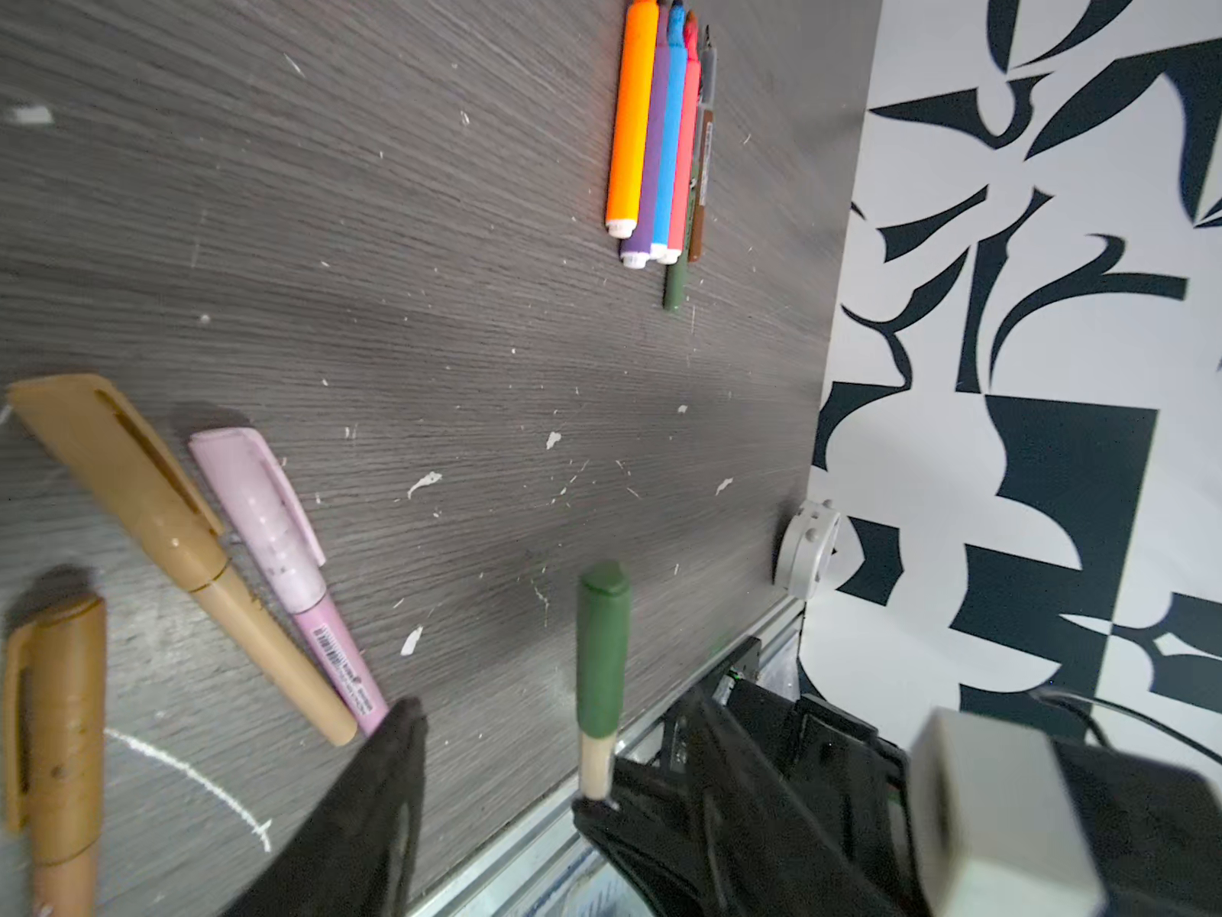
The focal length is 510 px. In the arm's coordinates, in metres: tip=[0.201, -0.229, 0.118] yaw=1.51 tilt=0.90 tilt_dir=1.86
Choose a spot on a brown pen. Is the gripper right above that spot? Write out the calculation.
Brown pen: pixel (82, 418)
Where the gripper would land: (302, 577)
Offset right in the image ≈ -0.042 m
Offset up in the image ≈ 0.051 m
Image right, in the arm's axes = (cos(yaw), sin(yaw)) = (cos(1.51), sin(1.51)) = (0.061, 0.998)
Image up, in the arm's axes = (-sin(yaw), cos(yaw)) = (-0.998, 0.061)
Move = offset right × image right + offset up × image up = -0.042 × (0.061, 0.998) + 0.051 × (-0.998, 0.061) = (-0.053, -0.039) m
Goal = tip + move = (0.201, -0.229) + (-0.053, -0.039) = (0.148, -0.268) m
Length of the move = √((-0.053)² + (-0.039)²) = 0.066 m
Lined up (within 0.02 m)? 0.066 ≥ 0.02, so no
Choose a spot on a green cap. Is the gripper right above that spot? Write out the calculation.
Green cap: pixel (602, 584)
Where the gripper would land: (302, 577)
Offset right in the image ≈ 0.026 m
Offset up in the image ≈ 0.017 m
Image right, in the arm's axes = (cos(yaw), sin(yaw)) = (cos(1.51), sin(1.51)) = (0.061, 0.998)
Image up, in the arm's axes = (-sin(yaw), cos(yaw)) = (-0.998, 0.061)
Move = offset right × image right + offset up × image up = 0.026 × (0.061, 0.998) + 0.017 × (-0.998, 0.061) = (-0.015, 0.027) m
Goal = tip + move = (0.201, -0.229) + (-0.015, 0.027) = (0.186, -0.202) m
Length of the move = √((-0.015)² + 0.027²) = 0.031 m
Lined up (within 0.02 m)? 0.031 ≥ 0.02, so no
